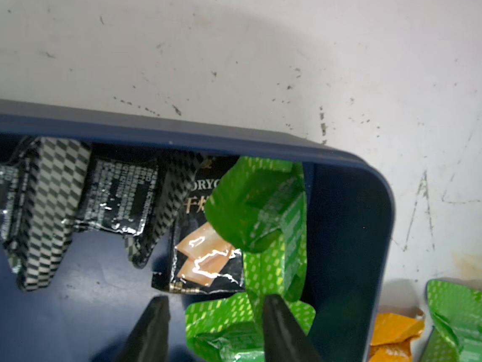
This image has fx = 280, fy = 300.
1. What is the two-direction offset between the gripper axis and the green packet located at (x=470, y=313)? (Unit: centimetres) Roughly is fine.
right by 18, down by 10
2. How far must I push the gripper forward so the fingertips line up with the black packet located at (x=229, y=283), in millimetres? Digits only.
36
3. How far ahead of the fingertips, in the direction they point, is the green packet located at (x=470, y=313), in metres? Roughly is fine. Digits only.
0.07
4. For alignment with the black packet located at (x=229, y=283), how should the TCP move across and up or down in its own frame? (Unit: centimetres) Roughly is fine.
right by 1, down by 3
